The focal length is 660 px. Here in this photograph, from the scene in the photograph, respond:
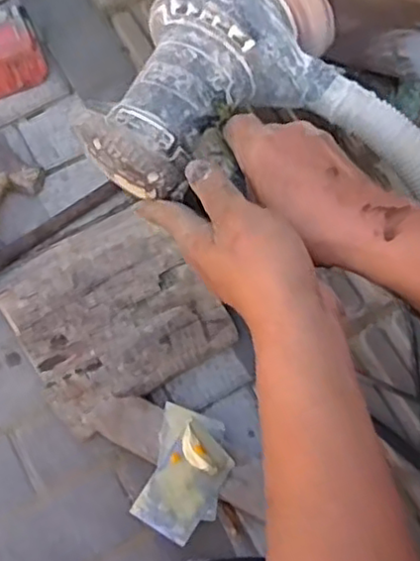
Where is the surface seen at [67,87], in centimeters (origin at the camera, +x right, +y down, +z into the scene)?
(-21.0, -28.1, 100.0)

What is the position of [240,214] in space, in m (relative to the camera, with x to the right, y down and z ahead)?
(0.019, -0.040, 0.421)

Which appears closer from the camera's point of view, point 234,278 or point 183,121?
point 234,278

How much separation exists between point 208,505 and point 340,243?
17.13 inches

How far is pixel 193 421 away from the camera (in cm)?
77.8

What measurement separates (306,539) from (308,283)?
0.505 feet

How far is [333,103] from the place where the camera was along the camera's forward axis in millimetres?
518

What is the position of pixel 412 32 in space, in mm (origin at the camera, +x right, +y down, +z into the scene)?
(150, -183, 522)

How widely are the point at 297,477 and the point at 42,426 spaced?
545 mm

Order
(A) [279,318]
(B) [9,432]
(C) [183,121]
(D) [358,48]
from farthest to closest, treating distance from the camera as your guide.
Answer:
(B) [9,432]
(D) [358,48]
(C) [183,121]
(A) [279,318]

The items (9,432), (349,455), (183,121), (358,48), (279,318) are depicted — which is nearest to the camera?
(349,455)

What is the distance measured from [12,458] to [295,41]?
1.930ft

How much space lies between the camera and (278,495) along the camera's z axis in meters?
0.358

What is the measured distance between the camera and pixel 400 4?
0.499 m

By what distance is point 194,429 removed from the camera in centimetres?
77.0

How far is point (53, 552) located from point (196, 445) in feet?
0.754

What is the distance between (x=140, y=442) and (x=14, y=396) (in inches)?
7.27

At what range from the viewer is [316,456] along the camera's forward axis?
35.5cm

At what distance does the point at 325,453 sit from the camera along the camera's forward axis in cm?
35.6

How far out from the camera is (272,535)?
353mm

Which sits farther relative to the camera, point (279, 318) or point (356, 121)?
point (356, 121)

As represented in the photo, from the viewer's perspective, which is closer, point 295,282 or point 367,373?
point 295,282

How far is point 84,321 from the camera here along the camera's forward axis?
806 mm
